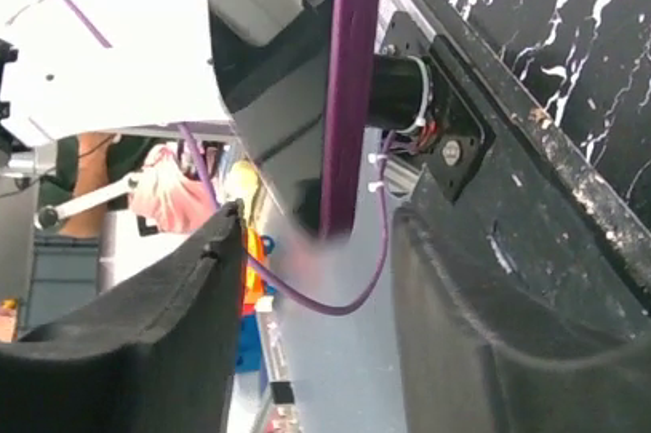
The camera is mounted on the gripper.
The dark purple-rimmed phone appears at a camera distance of 13cm.
